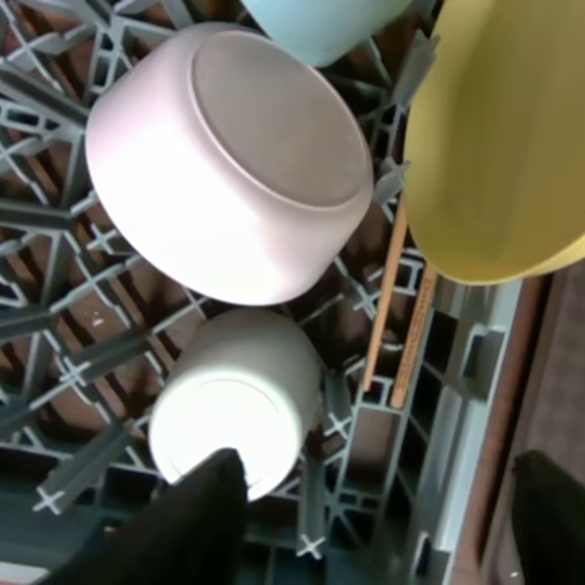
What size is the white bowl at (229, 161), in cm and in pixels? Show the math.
Real size ≈ 10.0 cm
Opposite edges: (135, 69), (329, 263)
Apparent size = √((329 - 135)² + (263 - 69)²) = 274 px
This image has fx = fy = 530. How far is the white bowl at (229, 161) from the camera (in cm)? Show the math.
Distance = focal length · real size / apparent size = 530 · 10.0 / 274 = 19.3 cm
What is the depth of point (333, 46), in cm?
22.2
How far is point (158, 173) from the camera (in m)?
0.178
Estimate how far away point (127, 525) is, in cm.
6.6
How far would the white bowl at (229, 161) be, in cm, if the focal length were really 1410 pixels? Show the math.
Distance = focal length · real size / apparent size = 1410 · 10.0 / 274 = 51.5 cm
